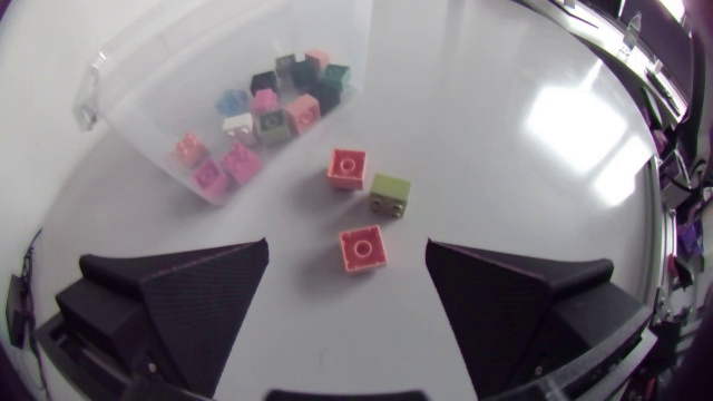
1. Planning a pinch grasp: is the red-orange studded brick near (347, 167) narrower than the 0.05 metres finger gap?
yes
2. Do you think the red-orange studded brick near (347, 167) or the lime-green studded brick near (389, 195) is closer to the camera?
lime-green studded brick
